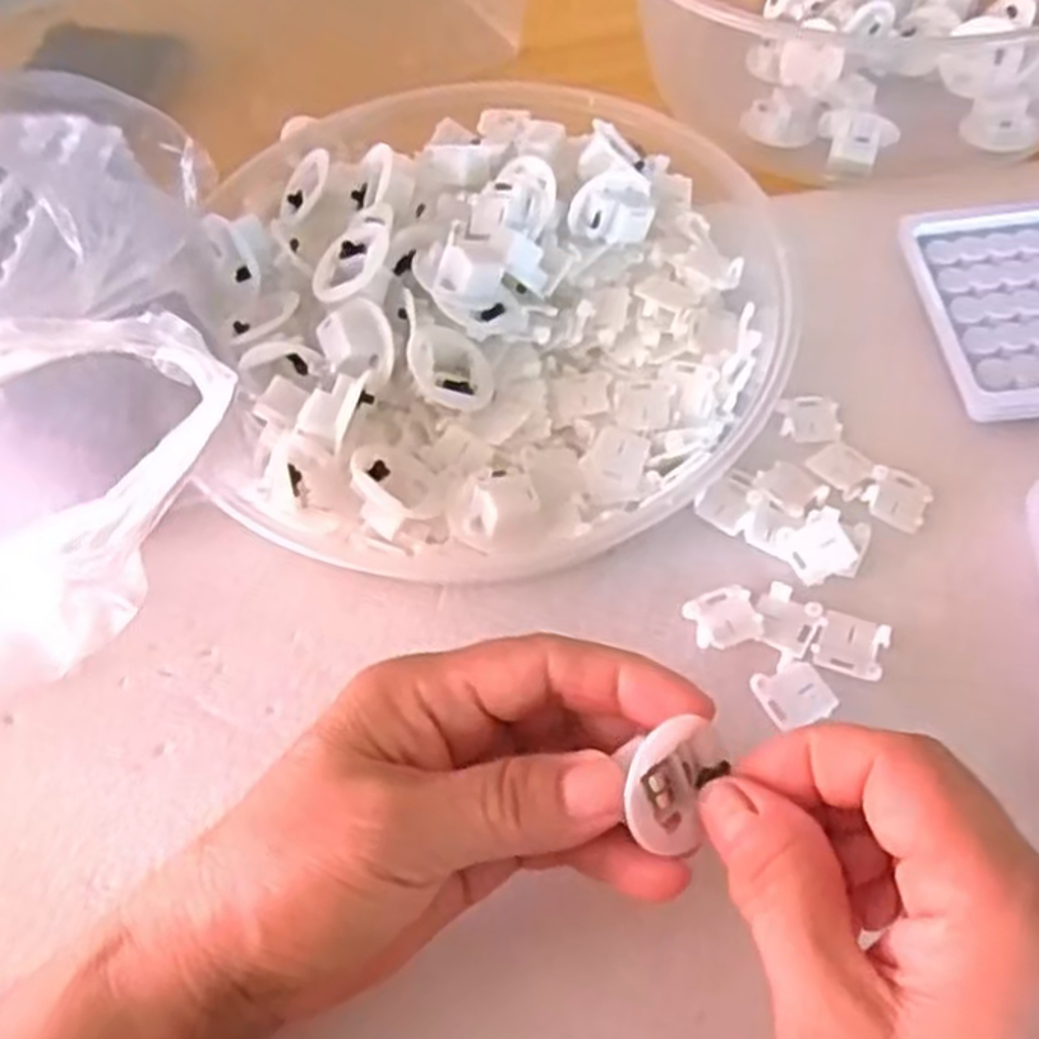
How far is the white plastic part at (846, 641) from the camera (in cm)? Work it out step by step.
Endpoints: (810, 649), (882, 669)
Real span ≈ 2.3 cm
Span in the image = √((882 − 810)² + (669 − 649)²) = 75 px
Focal length ≈ 1030 px
Depth = focal length × real span ÷ span in the image = 1030 × 2.3 ÷ 75 = 31.6 cm
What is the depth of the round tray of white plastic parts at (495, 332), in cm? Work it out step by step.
Endpoints: (228, 332), (797, 332)
Real span ≈ 20.9 cm
Span in the image = 797 − 228 = 569 px
Depth = focal length × real span ÷ span in the image = 1030 × 20.9 ÷ 569 = 37.8 cm
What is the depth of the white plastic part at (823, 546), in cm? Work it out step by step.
Endpoints: (813, 510), (850, 576)
Real span ≈ 2.5 cm
Span in the image = √((850 − 813)² + (576 − 510)²) = 76 px
Depth = focal length × real span ÷ span in the image = 1030 × 2.5 ÷ 76 = 33.9 cm
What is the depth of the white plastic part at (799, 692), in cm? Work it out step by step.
Endpoints: (776, 665), (816, 722)
Real span ≈ 2.1 cm
Span in the image = √((816 − 776)² + (722 − 665)²) = 70 px
Depth = focal length × real span ÷ span in the image = 1030 × 2.1 ÷ 70 = 30.9 cm
